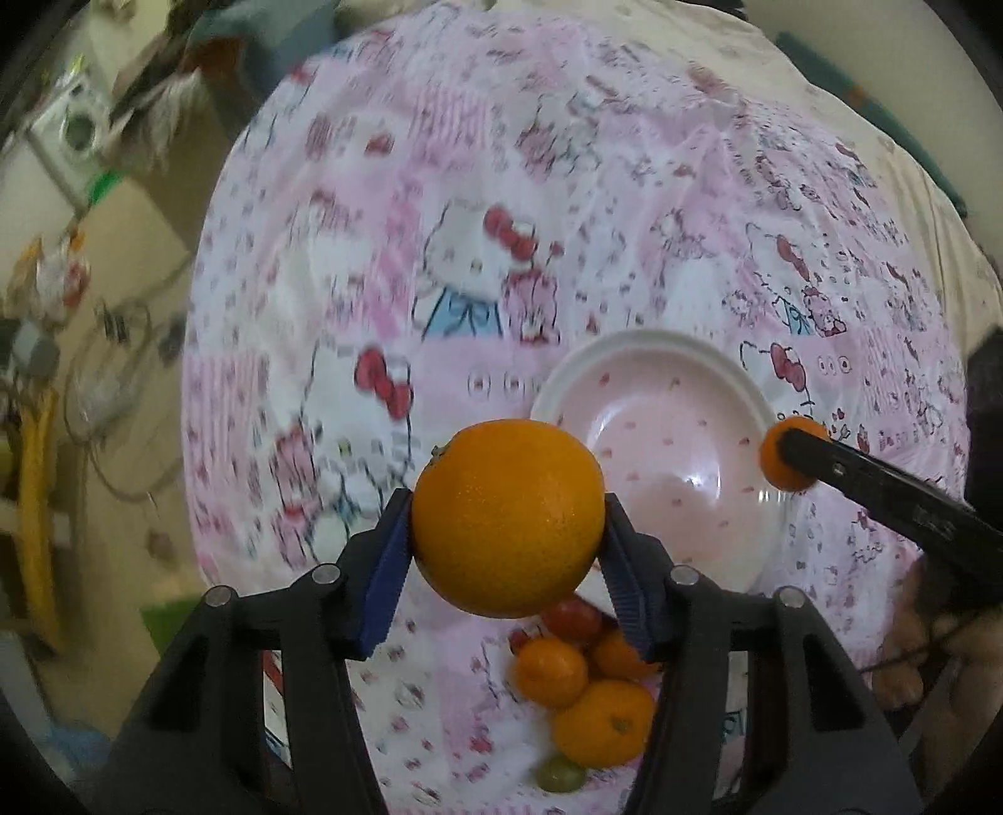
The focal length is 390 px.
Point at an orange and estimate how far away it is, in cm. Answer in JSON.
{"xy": [509, 504], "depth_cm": 9.3}
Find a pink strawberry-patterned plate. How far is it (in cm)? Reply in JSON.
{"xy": [674, 422], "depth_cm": 26.0}
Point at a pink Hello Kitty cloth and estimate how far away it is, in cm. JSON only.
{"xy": [461, 196], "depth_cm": 29.6}
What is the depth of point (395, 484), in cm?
20.7
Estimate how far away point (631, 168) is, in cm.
33.8
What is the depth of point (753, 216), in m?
0.333
